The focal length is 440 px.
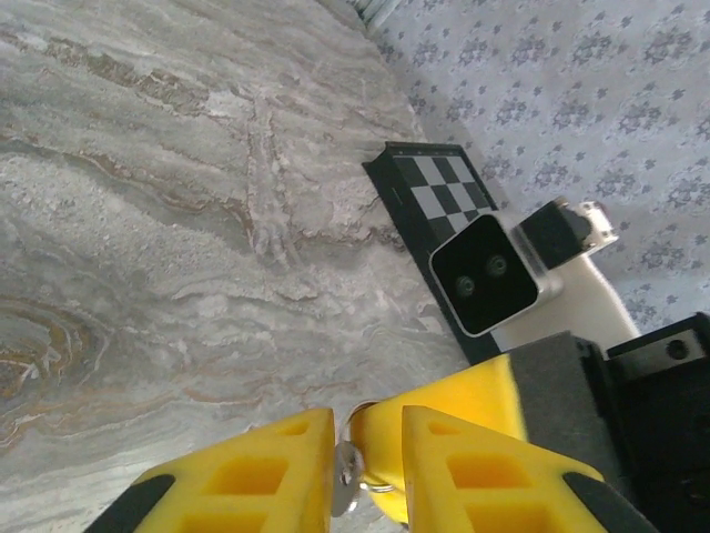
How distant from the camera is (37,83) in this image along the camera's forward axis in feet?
0.95

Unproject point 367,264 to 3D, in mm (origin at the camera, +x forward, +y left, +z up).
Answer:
(428, -7, 2)

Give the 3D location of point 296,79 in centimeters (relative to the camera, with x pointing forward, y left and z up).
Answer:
(49.7, 7.3, 21.5)

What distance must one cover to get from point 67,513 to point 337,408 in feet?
0.57

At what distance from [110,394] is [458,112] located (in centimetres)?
65.6

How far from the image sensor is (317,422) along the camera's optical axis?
0.08m

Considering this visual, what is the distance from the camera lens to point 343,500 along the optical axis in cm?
9.9

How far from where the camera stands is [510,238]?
168 mm

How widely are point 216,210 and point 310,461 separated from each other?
0.30 metres

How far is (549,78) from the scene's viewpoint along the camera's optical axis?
24.59 inches

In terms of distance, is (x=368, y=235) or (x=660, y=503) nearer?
(x=660, y=503)

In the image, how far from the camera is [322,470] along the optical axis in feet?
0.24

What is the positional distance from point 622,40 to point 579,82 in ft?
0.22

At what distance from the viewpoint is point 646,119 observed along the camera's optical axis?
0.56m

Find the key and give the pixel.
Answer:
(346, 472)

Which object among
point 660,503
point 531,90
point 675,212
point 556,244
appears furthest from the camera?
point 531,90

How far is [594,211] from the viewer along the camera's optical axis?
18.0 cm

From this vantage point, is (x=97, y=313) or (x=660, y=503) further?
(x=97, y=313)
